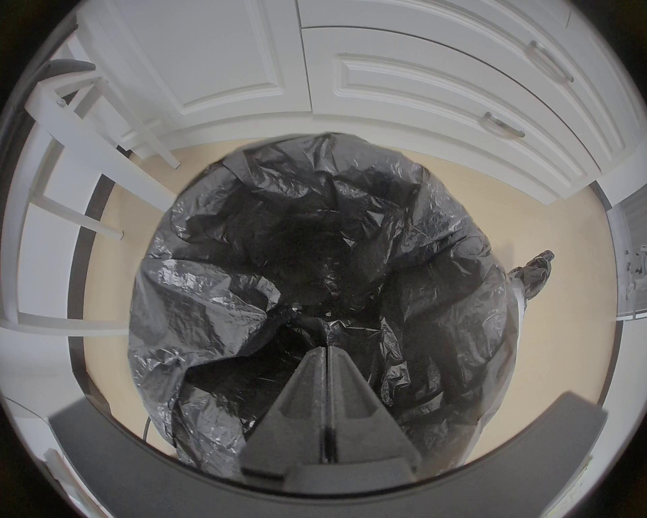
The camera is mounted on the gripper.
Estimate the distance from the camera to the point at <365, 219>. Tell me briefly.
The depth is 12.3 cm.

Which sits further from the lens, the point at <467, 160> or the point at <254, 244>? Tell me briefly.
The point at <467, 160> is farther.

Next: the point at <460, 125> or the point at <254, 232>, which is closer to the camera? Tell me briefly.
I'd say the point at <254, 232>.

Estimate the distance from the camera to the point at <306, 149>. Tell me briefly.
About 9.1 cm from the camera.

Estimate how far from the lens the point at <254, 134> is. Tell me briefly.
It's roughly 39.4 cm from the lens.

